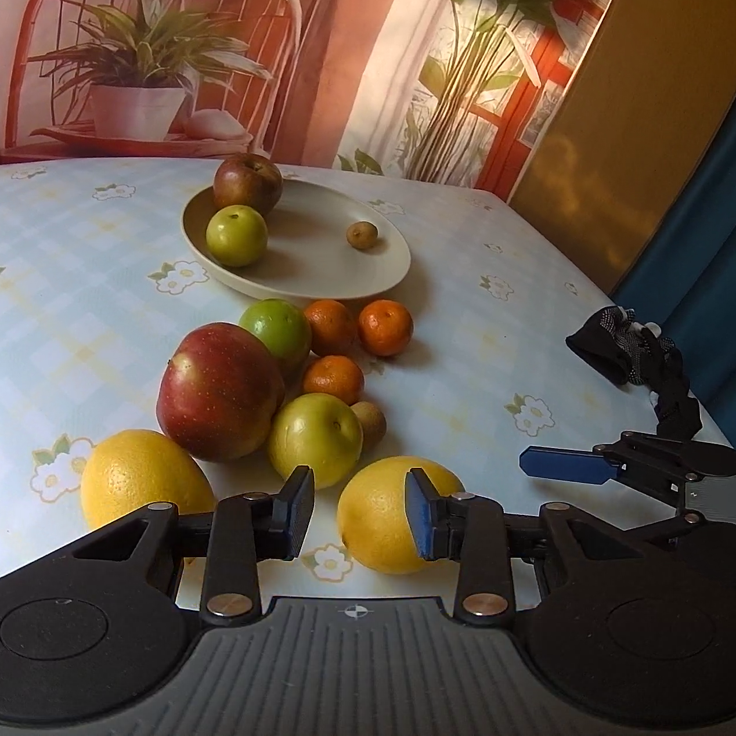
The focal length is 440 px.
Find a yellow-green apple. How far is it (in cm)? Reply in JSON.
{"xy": [314, 439], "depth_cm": 19.2}
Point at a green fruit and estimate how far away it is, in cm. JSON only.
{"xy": [277, 329], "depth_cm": 23.3}
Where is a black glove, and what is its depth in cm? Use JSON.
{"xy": [634, 353], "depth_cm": 39.7}
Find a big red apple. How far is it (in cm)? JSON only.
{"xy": [220, 390], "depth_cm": 17.8}
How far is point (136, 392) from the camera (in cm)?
22.4
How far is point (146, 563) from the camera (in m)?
0.067
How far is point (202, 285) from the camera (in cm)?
30.0
